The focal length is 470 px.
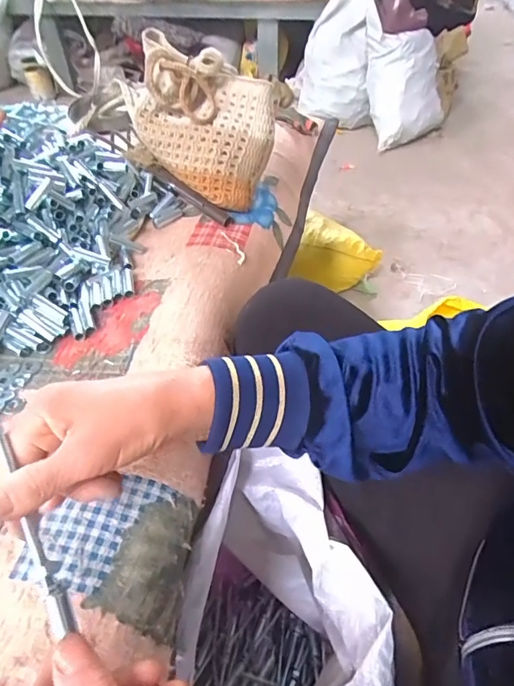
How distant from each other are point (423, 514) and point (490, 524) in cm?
5.5

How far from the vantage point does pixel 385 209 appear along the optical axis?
162.3 cm

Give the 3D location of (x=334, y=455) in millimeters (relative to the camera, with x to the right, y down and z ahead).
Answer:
(51, 74, 305)

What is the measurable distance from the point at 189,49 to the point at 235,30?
0.22 m

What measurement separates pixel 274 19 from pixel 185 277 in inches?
78.97

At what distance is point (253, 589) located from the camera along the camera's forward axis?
2.413 ft

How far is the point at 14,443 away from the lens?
0.27 metres

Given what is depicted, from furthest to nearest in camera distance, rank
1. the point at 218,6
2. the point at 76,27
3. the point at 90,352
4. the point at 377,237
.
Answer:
the point at 76,27 → the point at 218,6 → the point at 377,237 → the point at 90,352

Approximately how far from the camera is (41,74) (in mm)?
2400

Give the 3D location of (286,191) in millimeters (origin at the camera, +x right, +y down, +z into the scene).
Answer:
(45, -231, 710)

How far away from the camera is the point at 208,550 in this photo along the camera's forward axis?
1.278 ft

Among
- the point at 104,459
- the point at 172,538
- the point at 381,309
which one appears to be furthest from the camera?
the point at 381,309

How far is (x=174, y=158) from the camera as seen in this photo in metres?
0.62

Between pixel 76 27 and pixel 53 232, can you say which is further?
pixel 76 27

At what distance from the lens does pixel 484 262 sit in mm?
1424

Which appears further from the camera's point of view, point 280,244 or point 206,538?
point 280,244

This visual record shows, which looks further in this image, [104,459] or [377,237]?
[377,237]

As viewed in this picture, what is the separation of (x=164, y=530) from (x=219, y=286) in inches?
10.53

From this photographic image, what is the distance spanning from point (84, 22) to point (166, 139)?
2244 mm

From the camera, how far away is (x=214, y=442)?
12.17 inches

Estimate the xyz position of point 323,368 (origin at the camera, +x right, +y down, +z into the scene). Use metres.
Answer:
(0.043, 0.016, 0.303)

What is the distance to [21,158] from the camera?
0.57 m

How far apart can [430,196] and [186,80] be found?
1251mm
